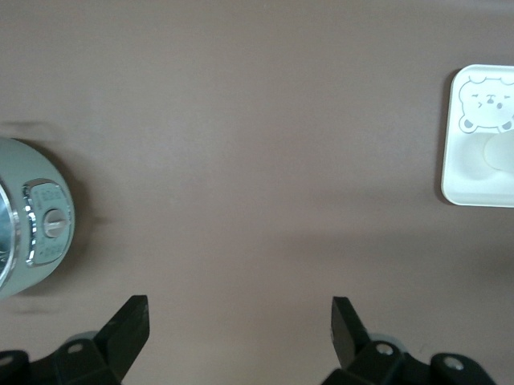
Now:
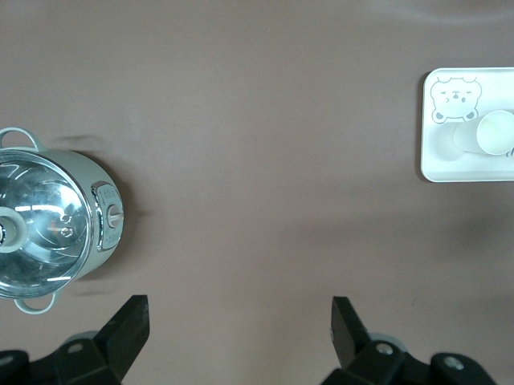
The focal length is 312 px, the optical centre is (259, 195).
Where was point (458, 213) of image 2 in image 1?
[483, 244]
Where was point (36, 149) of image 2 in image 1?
out of view
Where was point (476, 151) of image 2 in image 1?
[511, 170]
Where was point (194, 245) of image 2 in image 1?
[159, 263]
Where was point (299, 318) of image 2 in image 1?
[282, 359]
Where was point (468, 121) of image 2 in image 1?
[504, 132]
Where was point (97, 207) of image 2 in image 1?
[29, 211]
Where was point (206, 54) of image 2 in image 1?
[186, 31]
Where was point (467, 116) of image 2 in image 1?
[503, 126]
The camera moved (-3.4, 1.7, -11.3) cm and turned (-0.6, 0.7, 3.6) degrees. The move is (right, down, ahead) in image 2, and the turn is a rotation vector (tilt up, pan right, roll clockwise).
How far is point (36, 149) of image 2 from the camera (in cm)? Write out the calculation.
Match in image 1: out of view, so can't triangulate
Depth: about 49.5 cm
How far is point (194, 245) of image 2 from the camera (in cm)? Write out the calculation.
Match in image 1: (159, 263)
Lens distortion: small
Corrected for the turn = (159, 263) rotated by (0.6, -0.7, -3.6) degrees = (159, 266)
Shift in x = 159 - 194 = -35 px
Pixels from centre = 159 - 259 = -100 px
Depth = (focal length * move right - pixels from centre * move ahead) / shift = (312 * (-3.4) - (-100) * (-11.3)) / (-35) = (-1060.8 - 1130) / (-35) = -2190.8 / (-35) = 62.6 cm
